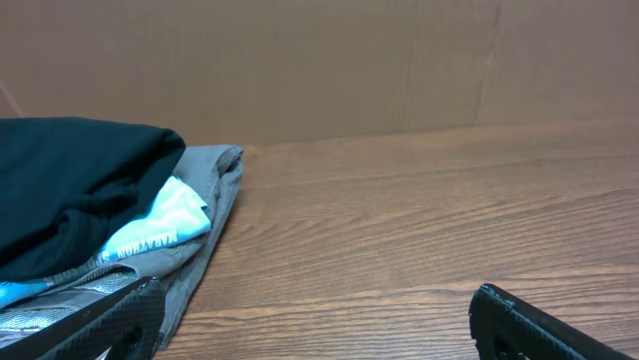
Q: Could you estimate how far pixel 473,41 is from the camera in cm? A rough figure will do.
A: 56
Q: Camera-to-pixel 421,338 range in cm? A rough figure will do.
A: 26
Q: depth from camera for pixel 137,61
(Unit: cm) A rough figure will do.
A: 51
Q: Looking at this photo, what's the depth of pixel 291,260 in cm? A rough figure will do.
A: 35
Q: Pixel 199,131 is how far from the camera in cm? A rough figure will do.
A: 59
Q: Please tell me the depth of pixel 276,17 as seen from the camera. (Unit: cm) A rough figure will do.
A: 50
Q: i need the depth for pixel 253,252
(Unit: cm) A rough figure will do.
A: 36
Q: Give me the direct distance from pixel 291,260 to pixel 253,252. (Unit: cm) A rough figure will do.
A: 5
